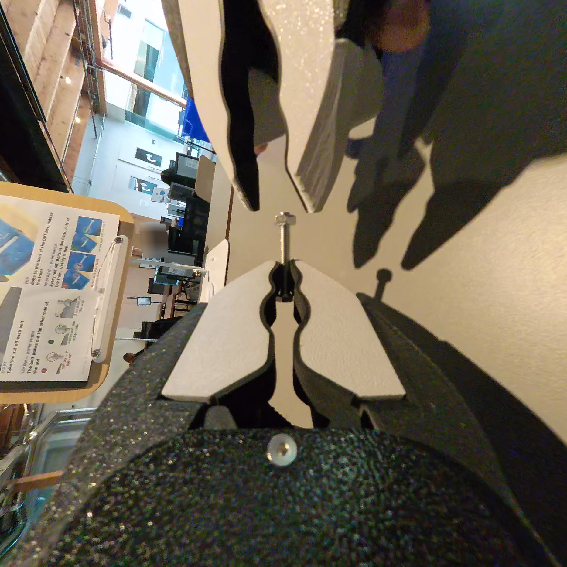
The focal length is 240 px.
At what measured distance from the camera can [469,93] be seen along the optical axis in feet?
0.399

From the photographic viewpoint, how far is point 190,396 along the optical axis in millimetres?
64

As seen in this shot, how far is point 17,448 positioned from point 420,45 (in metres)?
7.532

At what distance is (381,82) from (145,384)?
0.493 feet

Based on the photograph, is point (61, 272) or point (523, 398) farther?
point (61, 272)

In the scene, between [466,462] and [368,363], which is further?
[368,363]

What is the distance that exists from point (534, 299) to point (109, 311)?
0.496 meters

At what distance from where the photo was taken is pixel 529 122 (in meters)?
0.100

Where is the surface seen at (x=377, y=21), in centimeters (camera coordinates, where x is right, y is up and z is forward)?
(3.3, 9.2, 8.7)

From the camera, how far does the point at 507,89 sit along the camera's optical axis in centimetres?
10.8

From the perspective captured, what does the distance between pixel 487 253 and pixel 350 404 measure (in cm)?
9.3

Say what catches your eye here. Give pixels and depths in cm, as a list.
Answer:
- pale wooden board (118, 311): 42.4 cm

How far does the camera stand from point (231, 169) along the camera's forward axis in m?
0.118

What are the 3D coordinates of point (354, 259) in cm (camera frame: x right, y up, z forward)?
(5.0, 1.6, 17.0)

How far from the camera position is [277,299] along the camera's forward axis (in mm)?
128

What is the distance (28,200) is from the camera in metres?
0.404

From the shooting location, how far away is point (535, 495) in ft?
0.268
